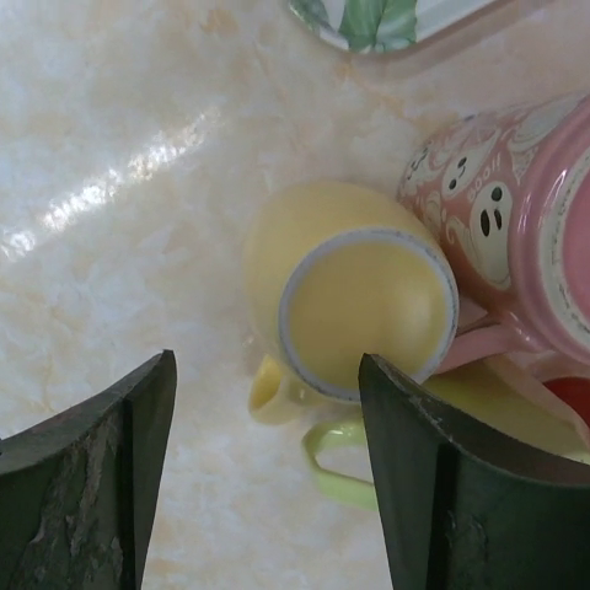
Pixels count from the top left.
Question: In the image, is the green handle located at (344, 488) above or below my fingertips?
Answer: below

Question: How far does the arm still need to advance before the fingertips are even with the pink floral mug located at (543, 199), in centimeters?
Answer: 2 cm

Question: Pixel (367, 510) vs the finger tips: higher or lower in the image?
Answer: lower

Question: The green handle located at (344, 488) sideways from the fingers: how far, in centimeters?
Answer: right 3 cm

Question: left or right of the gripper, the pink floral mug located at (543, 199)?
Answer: right

